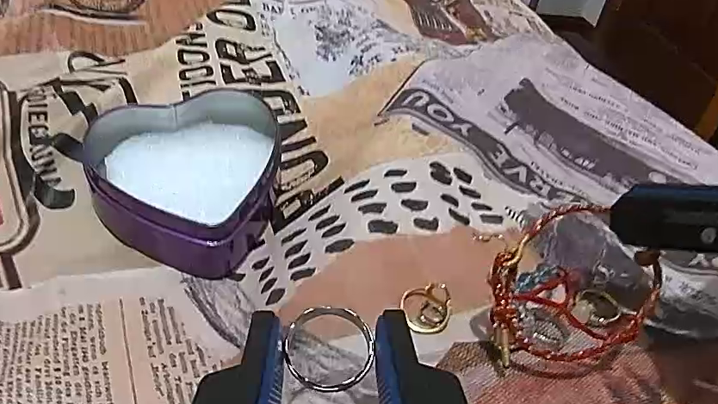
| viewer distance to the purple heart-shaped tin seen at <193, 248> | 22.5 centimeters |
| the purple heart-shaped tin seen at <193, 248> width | 8.8 centimeters |
